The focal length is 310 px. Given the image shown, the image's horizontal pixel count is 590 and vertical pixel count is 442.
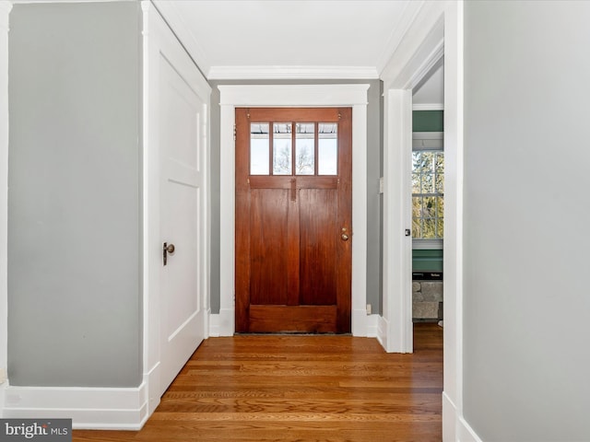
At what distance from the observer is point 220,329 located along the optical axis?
8.95ft

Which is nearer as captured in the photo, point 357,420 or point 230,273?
point 357,420

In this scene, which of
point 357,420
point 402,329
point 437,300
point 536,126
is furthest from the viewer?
point 437,300

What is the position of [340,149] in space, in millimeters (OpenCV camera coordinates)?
(408, -639, 2742)

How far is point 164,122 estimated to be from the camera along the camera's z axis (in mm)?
1855

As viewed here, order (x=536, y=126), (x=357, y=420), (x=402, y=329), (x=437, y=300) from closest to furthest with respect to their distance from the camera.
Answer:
(x=536, y=126)
(x=357, y=420)
(x=402, y=329)
(x=437, y=300)

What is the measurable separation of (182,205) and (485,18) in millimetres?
1957

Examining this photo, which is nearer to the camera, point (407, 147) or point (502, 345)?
point (502, 345)

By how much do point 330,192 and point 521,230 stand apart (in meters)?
1.81

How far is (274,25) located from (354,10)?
0.52m

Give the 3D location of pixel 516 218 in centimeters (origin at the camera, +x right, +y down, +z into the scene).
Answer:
(75, -1, 103)

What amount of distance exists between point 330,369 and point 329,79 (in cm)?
235

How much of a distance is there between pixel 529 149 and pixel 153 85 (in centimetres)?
174

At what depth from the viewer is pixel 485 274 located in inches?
47.6

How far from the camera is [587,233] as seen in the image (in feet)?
2.59

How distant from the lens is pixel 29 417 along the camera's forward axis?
5.06ft

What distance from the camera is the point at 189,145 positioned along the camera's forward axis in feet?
7.69

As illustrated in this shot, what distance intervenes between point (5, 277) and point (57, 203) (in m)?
0.46

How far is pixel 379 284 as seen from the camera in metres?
2.71

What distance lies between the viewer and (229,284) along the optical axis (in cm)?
274

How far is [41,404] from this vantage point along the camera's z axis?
1.56 meters

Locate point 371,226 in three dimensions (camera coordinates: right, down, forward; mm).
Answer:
(685, 45, 2729)

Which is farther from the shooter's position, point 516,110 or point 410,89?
point 410,89
